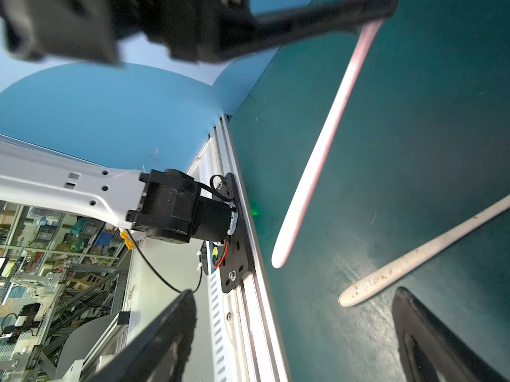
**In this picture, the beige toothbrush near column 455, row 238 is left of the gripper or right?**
Hmm, right.

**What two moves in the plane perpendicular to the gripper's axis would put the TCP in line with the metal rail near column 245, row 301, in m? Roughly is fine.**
Shift 0.06 metres left and 0.20 metres down.

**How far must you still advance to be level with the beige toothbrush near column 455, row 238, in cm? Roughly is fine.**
About 7 centimetres along the axis.

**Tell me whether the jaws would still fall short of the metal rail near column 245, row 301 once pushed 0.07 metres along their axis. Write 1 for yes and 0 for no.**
1

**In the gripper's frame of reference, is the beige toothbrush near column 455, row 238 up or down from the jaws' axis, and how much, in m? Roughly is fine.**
It's 0.03 metres down.

